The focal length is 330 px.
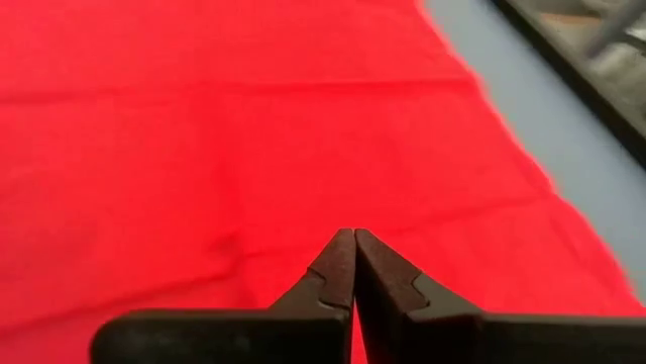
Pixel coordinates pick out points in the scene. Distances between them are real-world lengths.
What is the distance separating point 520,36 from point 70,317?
436 mm

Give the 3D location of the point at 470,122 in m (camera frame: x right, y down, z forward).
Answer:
(0.113, -0.047, 0.255)

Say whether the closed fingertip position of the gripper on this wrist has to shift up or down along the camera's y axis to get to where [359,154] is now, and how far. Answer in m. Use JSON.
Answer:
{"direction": "up", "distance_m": 0.038}

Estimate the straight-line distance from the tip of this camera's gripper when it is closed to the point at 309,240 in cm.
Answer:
6.9

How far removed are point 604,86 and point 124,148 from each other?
39.0 cm

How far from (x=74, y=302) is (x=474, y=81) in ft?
1.016

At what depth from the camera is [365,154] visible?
21.4 centimetres

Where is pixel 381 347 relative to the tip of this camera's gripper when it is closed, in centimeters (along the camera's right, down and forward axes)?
(0.2, 1.8, -3.4)

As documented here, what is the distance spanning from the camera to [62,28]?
20.8cm

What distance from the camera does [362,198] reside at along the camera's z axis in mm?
196

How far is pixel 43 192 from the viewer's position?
15.6cm

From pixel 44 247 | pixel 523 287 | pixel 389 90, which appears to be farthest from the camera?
pixel 389 90

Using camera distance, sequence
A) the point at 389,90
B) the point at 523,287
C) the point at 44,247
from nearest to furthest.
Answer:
the point at 44,247, the point at 523,287, the point at 389,90

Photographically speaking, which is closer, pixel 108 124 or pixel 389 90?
pixel 108 124

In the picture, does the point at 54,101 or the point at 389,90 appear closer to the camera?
the point at 54,101

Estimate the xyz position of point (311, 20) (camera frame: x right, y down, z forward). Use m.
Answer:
(-0.010, -0.136, 0.275)

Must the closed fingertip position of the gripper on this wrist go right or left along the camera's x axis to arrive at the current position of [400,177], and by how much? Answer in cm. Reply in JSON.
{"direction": "right", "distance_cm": 3.8}

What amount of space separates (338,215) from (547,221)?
146 millimetres

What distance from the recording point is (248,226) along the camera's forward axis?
171 mm

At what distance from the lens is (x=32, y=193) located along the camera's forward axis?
154 mm

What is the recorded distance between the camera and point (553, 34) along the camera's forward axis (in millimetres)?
331

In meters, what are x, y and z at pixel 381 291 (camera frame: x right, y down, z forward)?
(0.013, 0.024, 0.073)

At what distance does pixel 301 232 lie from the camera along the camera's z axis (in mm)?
176

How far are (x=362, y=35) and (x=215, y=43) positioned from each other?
4.83 inches

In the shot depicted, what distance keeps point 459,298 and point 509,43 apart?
0.360 meters

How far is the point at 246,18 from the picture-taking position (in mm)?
257

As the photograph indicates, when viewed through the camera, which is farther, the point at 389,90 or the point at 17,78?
the point at 389,90
